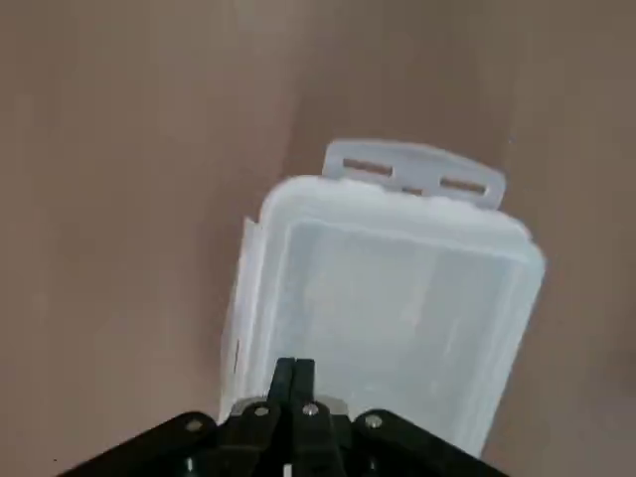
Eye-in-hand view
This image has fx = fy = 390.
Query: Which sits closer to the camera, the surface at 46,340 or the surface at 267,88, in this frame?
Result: The surface at 267,88.
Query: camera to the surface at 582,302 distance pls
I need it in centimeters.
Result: 34 cm.
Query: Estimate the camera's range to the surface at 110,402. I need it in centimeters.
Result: 36 cm.
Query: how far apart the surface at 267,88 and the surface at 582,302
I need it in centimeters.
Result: 33 cm.
